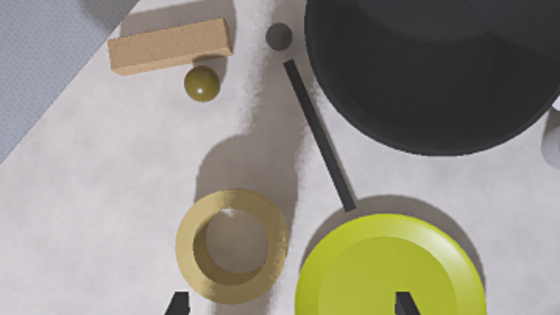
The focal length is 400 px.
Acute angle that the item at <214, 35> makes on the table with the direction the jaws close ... 9 degrees
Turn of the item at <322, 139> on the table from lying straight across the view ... 68 degrees
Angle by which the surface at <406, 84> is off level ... 0 degrees
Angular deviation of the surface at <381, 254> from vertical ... 90 degrees
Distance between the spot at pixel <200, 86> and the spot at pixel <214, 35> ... 2.4 inches
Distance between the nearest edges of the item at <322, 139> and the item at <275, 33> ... 0.5 inches
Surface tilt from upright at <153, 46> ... 90 degrees
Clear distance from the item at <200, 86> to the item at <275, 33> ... 2.5 inches
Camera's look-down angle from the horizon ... 85 degrees
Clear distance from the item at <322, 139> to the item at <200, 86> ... 2.8 inches
